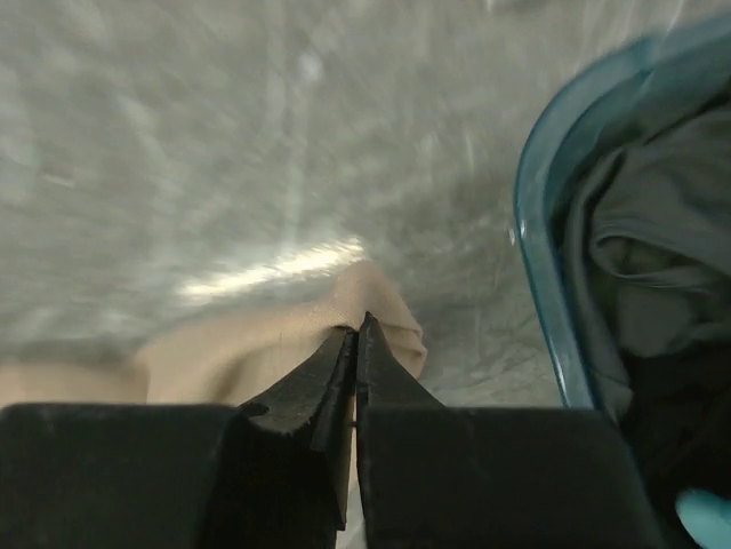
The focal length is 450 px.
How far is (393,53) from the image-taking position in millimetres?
311

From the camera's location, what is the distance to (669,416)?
220mm

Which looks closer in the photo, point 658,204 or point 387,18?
point 658,204

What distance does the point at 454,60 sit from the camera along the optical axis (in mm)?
303

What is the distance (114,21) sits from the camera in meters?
0.36

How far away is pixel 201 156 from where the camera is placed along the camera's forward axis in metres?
0.34

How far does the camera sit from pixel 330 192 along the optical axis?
32.1cm

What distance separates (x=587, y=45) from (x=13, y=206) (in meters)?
0.46

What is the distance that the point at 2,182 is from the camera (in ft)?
1.25

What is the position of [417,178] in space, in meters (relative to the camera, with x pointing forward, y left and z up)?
(0.308, -0.029, 0.064)

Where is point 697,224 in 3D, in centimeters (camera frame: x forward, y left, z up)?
(21.3, -15.4, 2.3)

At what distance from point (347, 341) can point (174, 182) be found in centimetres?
28.7

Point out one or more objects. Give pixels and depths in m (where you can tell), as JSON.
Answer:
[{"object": "shallow teal plastic basket", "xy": [537, 246], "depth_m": 0.214}, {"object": "tan cloth", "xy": [263, 337]}]

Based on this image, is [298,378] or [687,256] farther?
[687,256]

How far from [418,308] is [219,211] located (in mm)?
166

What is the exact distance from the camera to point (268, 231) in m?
0.33

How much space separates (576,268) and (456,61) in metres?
0.17
